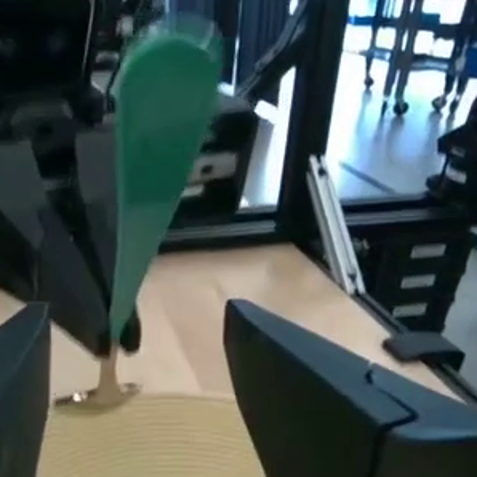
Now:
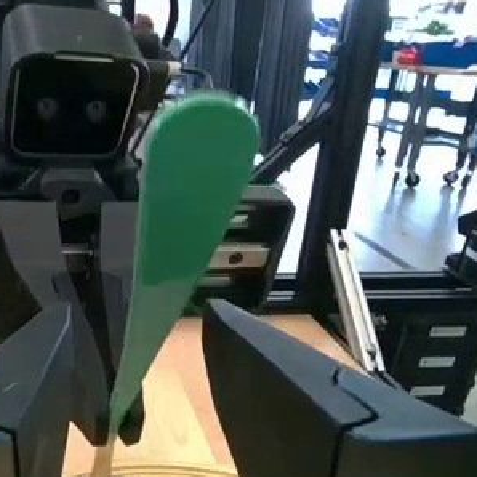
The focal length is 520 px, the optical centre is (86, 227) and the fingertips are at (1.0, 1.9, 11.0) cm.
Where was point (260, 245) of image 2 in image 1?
[227, 155]
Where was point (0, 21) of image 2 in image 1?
out of view
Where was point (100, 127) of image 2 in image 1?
[61, 60]
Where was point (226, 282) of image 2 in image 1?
[199, 194]
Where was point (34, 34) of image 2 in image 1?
out of view
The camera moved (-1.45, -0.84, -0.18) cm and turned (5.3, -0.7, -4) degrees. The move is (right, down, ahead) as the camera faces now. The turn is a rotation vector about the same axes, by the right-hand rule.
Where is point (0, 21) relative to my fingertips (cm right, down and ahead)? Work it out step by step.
Same point in image 1: out of view, so can't triangulate
Estimated depth ≈ 23.0 cm
Right of the camera = (x − centre x) × depth / focal length = (0 − 86) × 23.0 / 520 = -3.8 cm
Down from the camera = (y − centre y) × depth / focal length = (21 − 227) × 23.0 / 520 = -9.1 cm
Offset = (right, down, depth) − fingertips = (-3.8, -9.1, 23.0) − (1.0, 1.9, 11.0) = (-4.8, -11.0, 12.0) cm
Between the fingers? no
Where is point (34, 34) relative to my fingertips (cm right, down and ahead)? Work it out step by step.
Same point in image 1: out of view, so can't triangulate
Estimated depth ≈ 18.2 cm
Right of the camera = (x − centre x) × depth / focal length = (34 − 86) × 18.2 / 520 = -1.8 cm
Down from the camera = (y − centre y) × depth / focal length = (34 − 227) × 18.2 / 520 = -6.8 cm
Offset = (right, down, depth) − fingertips = (-1.8, -6.8, 18.2) − (1.0, 1.9, 11.0) = (-2.8, -8.7, 7.2) cm
Between the fingers? no
